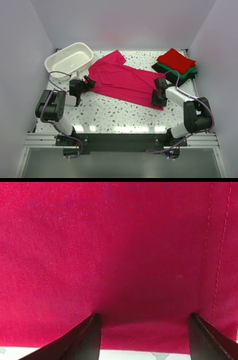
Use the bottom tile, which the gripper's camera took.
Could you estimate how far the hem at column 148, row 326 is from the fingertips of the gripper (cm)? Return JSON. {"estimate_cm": 0.4}
